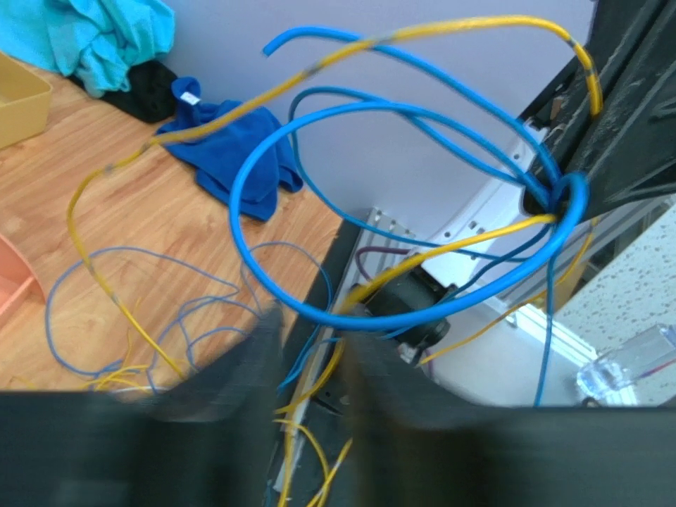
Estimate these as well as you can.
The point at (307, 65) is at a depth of 0.676 metres.
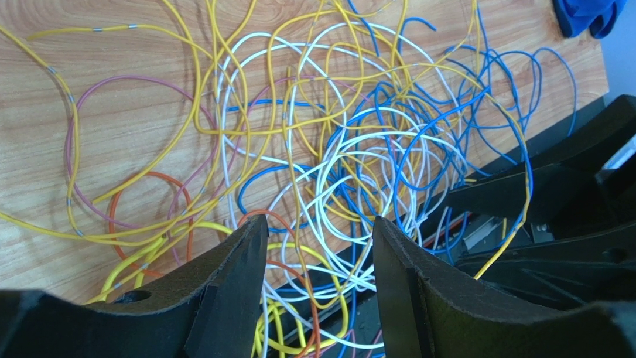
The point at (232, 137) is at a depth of 0.210 metres.
